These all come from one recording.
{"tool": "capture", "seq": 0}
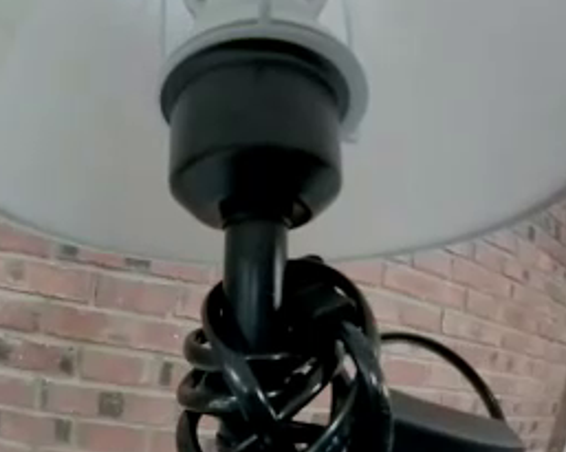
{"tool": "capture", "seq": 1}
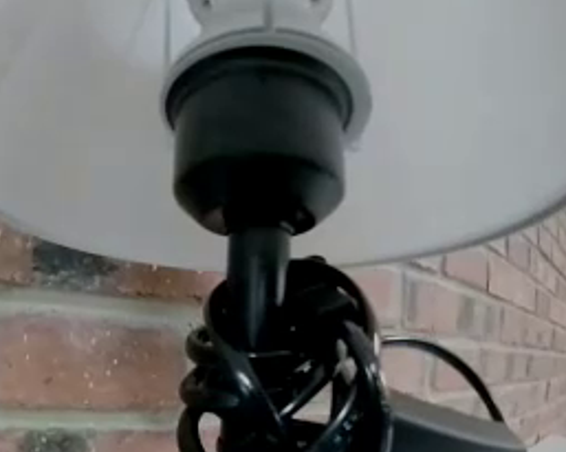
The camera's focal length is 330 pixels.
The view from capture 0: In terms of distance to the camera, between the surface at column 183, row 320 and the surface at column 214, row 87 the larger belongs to the surface at column 183, row 320.
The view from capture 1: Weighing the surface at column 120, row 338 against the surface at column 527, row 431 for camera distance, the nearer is the surface at column 120, row 338.
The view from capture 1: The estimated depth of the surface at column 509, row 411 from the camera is 43.0 centimeters.
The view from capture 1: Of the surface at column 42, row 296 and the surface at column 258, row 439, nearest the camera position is the surface at column 258, row 439.
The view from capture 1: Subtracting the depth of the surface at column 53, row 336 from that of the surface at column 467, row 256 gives 24.0 centimeters.
